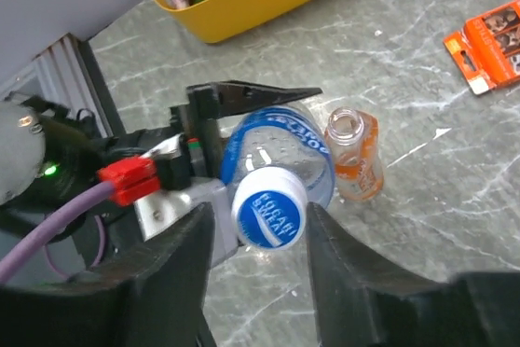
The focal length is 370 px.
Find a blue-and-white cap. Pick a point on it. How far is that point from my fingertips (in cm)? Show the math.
Where the fingertips would meet: at (258, 211), depth: about 14.9 cm
Blue-and-white cap: at (269, 210), depth: about 13.9 cm
Ahead = object depth - fingertip depth = 13.9 - 14.9 = -1.0 cm
Right of the fingertips: about 0.5 cm
Down from the fingertips: about -0.2 cm
Total distance = sqrt(ahead^2 + right^2 + down^2) = sqrt((-1.0)^2 + 0.5^2 + (-0.2)^2) = 1.1 cm
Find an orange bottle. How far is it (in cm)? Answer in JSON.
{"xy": [355, 157], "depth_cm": 33.4}
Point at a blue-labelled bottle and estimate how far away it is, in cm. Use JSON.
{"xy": [283, 145], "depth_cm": 18.0}
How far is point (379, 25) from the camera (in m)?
0.550
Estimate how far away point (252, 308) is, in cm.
51.0
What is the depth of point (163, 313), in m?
0.085
